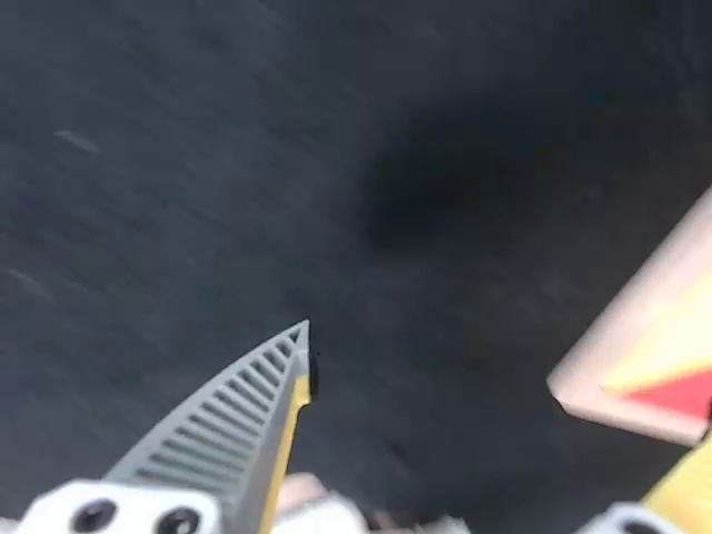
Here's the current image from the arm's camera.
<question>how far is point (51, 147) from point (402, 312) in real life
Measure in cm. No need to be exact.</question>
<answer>~10 cm.</answer>
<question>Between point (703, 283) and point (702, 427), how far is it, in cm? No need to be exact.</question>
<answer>~8 cm.</answer>
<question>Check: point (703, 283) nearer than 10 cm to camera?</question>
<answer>No.</answer>
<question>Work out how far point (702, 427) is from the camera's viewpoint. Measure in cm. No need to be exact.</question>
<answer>~19 cm.</answer>
